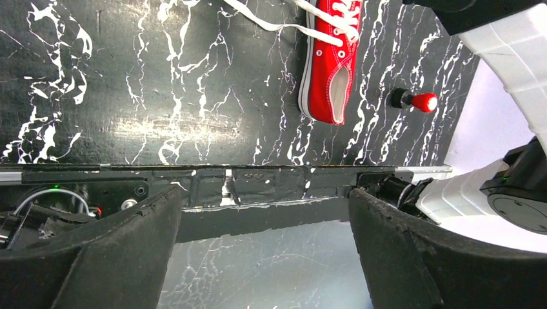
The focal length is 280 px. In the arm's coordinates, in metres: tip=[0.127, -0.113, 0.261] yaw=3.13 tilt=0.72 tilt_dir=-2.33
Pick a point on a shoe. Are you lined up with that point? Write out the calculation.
Shoe: pixel (331, 32)
Spot straight below the gripper: (163, 108)
Offset right in the image ≈ 0.222 m
Offset up in the image ≈ 0.093 m
Image right, in the arm's axes = (cos(yaw), sin(yaw)) = (cos(3.13), sin(3.13)) = (-1.000, 0.012)
Image up, in the arm's axes = (-sin(yaw), cos(yaw)) = (-0.012, -1.000)
Move = offset right * image right + offset up * image up = 0.222 * (-1.000, 0.012) + 0.093 * (-0.012, -1.000) = (-0.223, -0.090) m
Goal = tip + move = (0.127, -0.113) + (-0.223, -0.090) = (-0.096, -0.203) m
Distance to move = sqrt((-0.223)^2 + (-0.090)^2) = 0.240 m
Lined up (within 0.02 m)? 0.240 >= 0.02, so no
